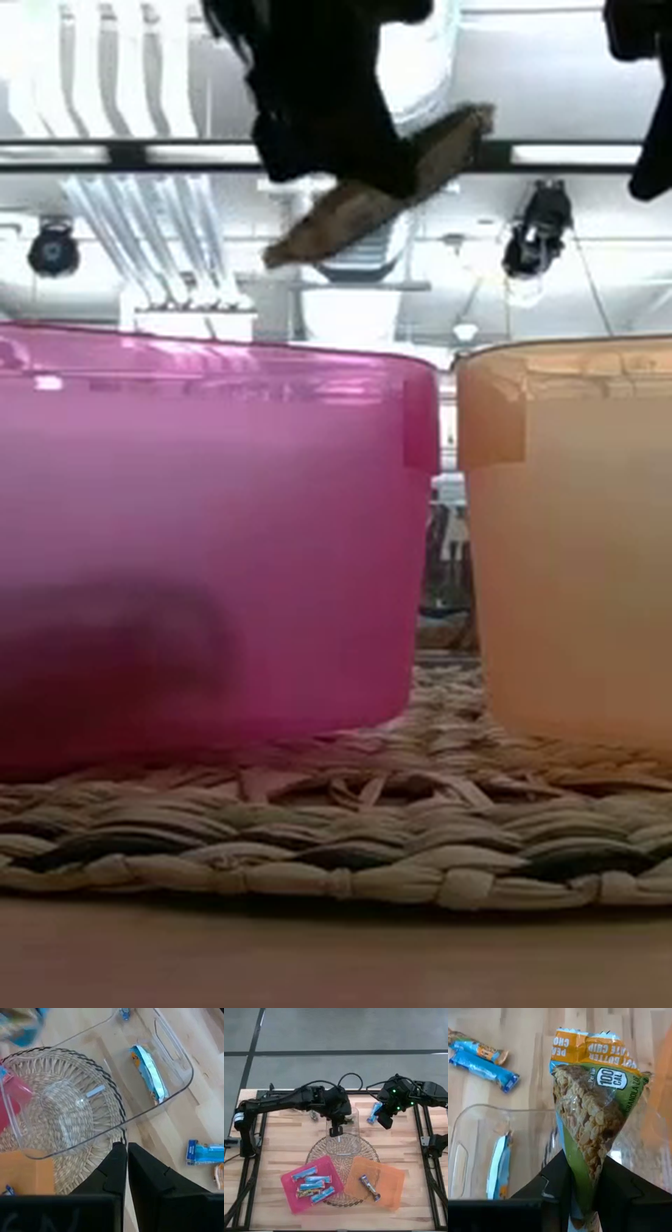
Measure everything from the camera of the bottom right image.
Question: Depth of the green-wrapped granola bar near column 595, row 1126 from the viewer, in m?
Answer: Approx. 0.076 meters.

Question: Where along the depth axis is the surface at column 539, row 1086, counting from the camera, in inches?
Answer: Approx. 14.6 inches.

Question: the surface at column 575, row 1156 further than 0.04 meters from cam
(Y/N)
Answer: Y.

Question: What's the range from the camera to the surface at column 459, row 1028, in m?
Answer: Approx. 0.401 meters.

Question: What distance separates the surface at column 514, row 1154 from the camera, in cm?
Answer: Approx. 33.9 centimeters.

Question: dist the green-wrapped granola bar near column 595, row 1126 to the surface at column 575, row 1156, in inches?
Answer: Approx. 0.6 inches.

